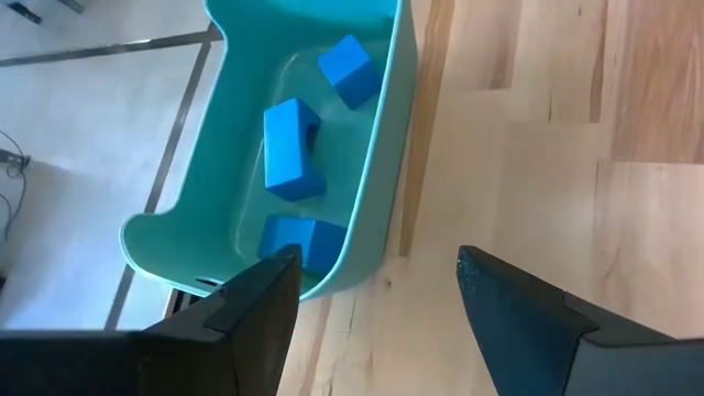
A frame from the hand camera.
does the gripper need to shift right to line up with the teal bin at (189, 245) No.
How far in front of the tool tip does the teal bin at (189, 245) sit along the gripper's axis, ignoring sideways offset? 10.5 centimetres.
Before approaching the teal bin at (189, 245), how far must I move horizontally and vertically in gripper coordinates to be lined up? Left by 11.5 centimetres and down by 4.8 centimetres.
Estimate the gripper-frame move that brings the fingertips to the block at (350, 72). Left by 1.3 centimetres, up by 5.5 centimetres and forward by 13.9 centimetres.
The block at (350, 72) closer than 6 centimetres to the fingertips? No.
